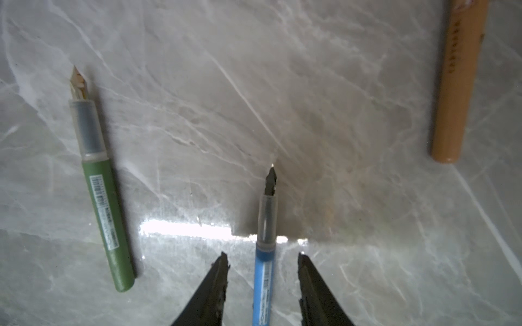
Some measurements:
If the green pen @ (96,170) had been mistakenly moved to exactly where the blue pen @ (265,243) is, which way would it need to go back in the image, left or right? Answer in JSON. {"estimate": "left"}
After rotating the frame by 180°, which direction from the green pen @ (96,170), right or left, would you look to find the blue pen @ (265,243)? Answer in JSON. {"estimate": "left"}
